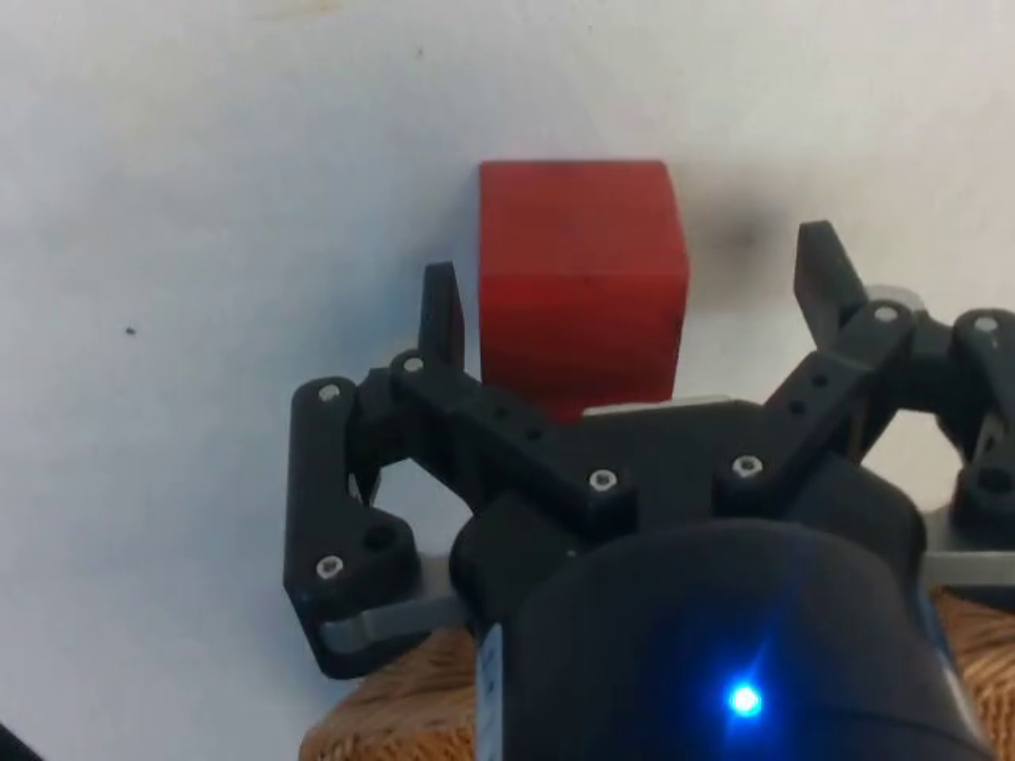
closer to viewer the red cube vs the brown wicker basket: the red cube
